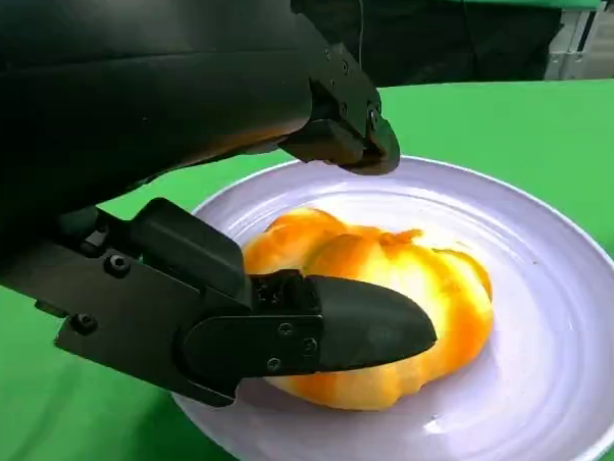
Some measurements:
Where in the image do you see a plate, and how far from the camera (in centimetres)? (560, 323), 16 centimetres
